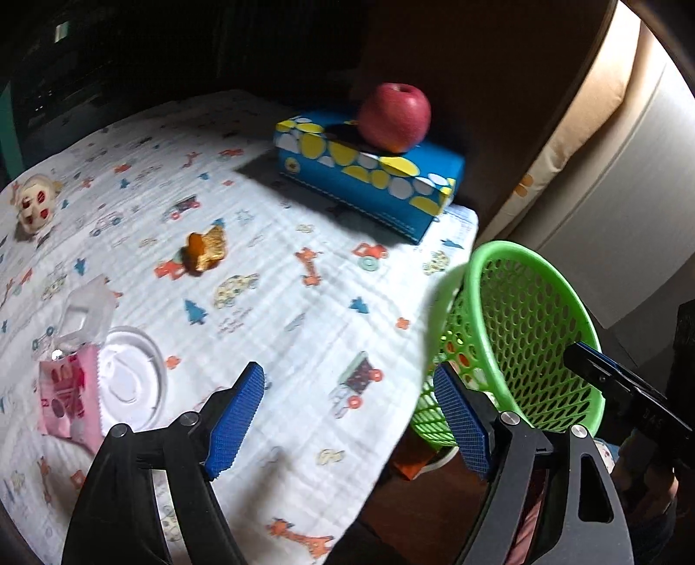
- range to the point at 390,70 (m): 0.298
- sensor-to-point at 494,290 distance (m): 0.358
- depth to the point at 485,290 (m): 0.354
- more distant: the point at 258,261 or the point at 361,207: point at 361,207
